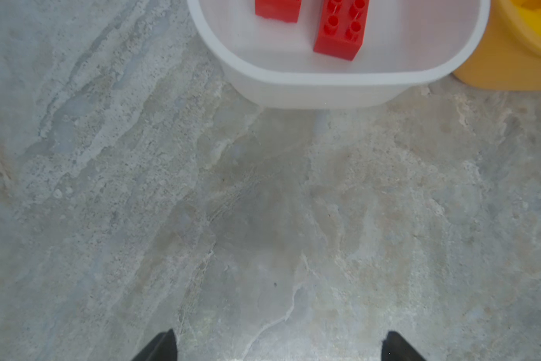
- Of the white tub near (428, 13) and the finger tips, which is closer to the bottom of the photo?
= the finger tips
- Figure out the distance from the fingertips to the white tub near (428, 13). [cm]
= 21.3
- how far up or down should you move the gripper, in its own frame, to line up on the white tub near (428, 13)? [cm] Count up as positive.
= 11.2
